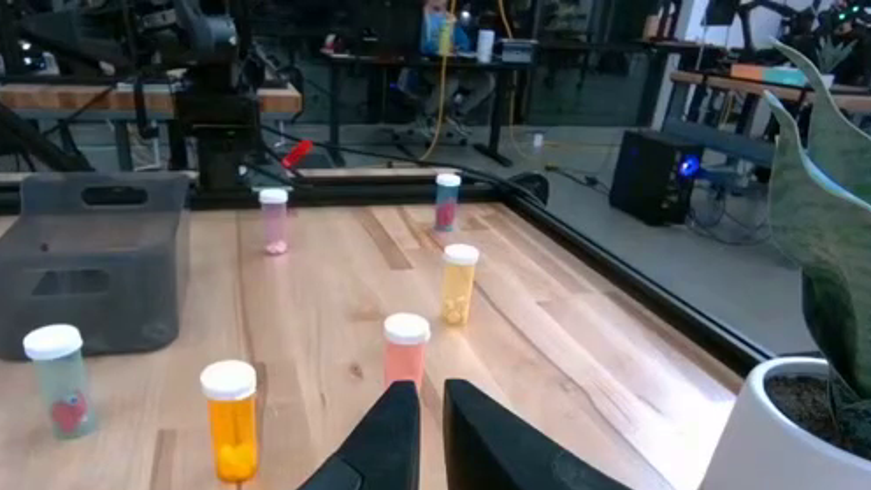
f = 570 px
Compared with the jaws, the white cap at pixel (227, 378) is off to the left.
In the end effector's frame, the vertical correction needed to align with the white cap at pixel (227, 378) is 7.1 cm down.
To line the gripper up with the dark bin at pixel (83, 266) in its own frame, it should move 20.5 cm to the left and 4.4 cm down.
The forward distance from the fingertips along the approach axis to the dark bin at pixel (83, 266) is 25.2 cm.
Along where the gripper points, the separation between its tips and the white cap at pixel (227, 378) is 15.1 cm.
